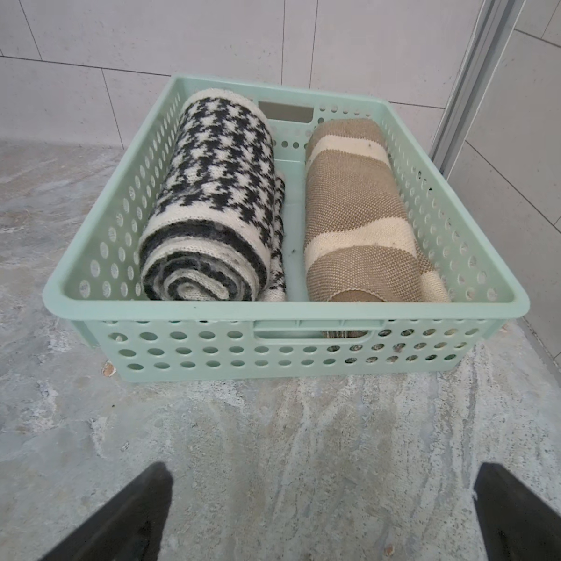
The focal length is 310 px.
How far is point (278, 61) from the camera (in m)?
0.396
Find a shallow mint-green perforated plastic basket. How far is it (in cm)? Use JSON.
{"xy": [160, 340], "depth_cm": 16.8}
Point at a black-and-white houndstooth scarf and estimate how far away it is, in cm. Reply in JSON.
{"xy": [212, 234], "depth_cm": 19.7}
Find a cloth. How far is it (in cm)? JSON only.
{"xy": [365, 260], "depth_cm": 21.7}
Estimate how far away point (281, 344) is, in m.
0.187
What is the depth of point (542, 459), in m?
0.211
